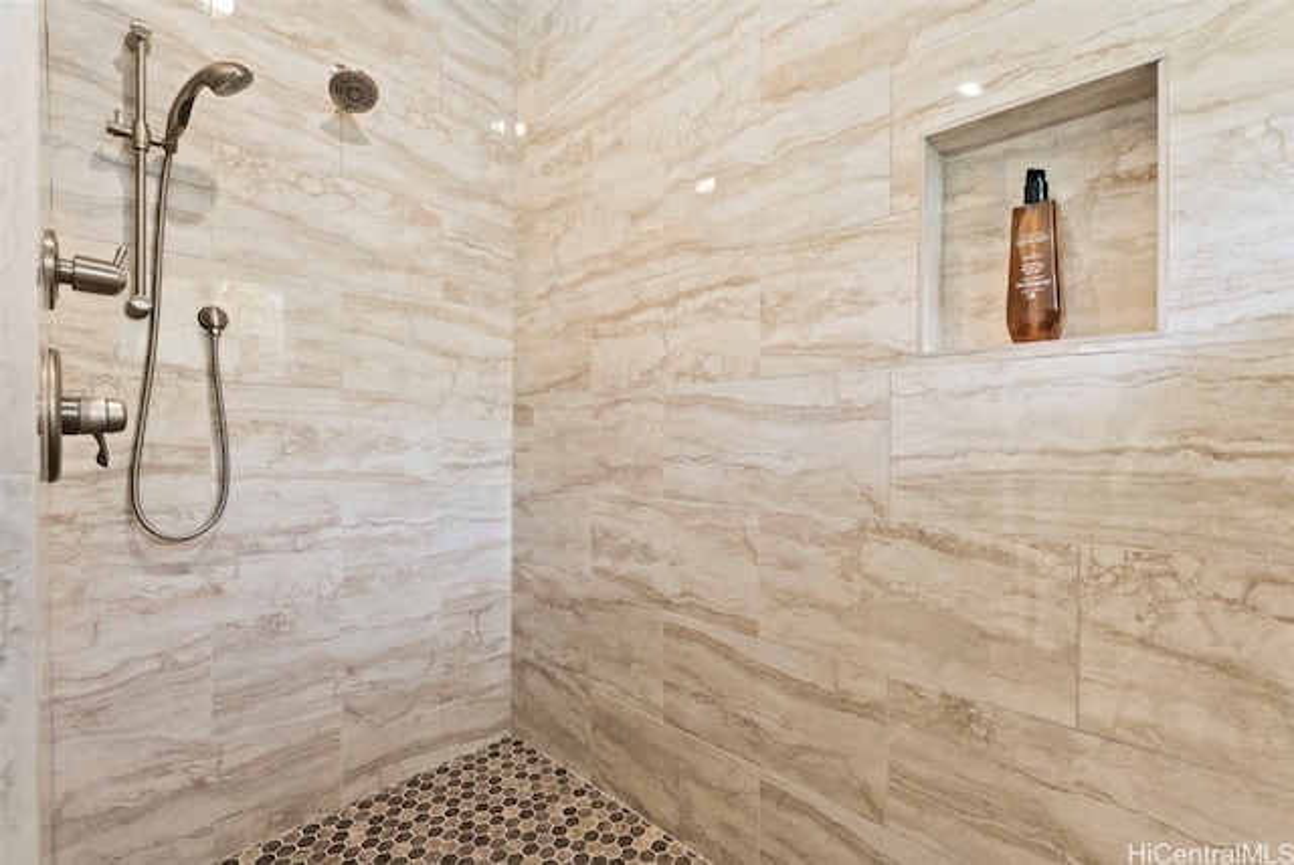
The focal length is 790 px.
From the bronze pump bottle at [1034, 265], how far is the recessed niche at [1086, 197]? 0.14 metres.
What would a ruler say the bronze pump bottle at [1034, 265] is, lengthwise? 0.28 metres.
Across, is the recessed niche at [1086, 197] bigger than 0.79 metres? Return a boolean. False
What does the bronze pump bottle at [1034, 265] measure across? 0.08 metres.
